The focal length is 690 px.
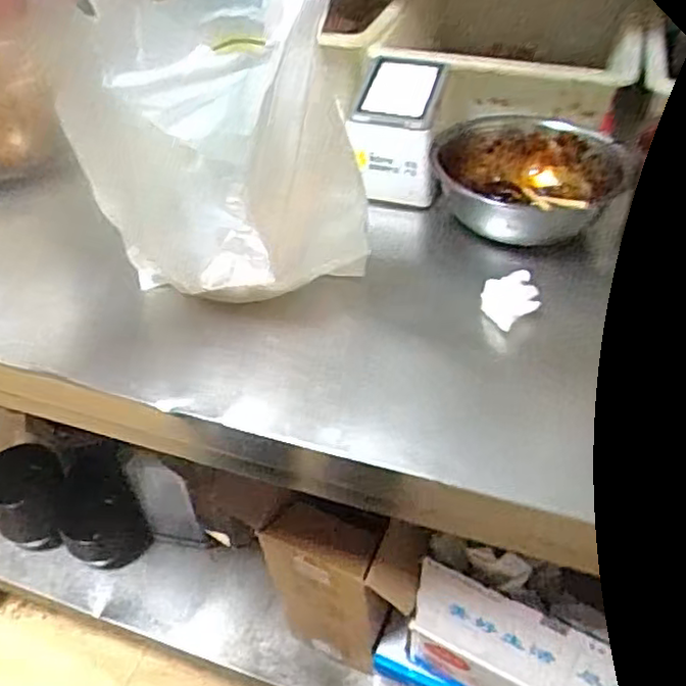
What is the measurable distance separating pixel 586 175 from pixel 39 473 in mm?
898

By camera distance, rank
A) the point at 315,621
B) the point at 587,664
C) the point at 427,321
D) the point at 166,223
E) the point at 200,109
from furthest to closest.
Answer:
the point at 315,621, the point at 587,664, the point at 427,321, the point at 166,223, the point at 200,109

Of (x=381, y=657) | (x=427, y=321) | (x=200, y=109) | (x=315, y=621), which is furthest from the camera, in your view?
(x=315, y=621)

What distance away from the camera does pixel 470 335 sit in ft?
1.871

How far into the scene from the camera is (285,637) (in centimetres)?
101.2

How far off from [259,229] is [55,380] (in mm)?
198

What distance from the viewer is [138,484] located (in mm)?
1035

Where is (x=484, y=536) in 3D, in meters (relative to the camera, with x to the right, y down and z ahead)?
(0.099, 0.136, 0.486)

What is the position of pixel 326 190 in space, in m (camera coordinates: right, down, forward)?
(-0.012, -0.111, 0.502)

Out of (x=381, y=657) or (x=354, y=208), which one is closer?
(x=354, y=208)

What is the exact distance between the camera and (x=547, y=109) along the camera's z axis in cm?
75.1

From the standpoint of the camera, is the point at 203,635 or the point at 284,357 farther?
the point at 203,635

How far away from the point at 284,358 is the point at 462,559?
0.316 meters

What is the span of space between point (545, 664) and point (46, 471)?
0.779 metres

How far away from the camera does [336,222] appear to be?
1.729ft

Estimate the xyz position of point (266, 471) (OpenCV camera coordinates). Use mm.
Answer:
(-58, 97, 526)

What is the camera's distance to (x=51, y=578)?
1.074 metres

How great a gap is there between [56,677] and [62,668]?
16mm

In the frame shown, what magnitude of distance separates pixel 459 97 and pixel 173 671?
0.969 m

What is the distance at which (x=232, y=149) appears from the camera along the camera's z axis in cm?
43.2

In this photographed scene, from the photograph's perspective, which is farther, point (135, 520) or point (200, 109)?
point (135, 520)

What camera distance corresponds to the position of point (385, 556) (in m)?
0.744

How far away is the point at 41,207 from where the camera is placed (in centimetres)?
75.3
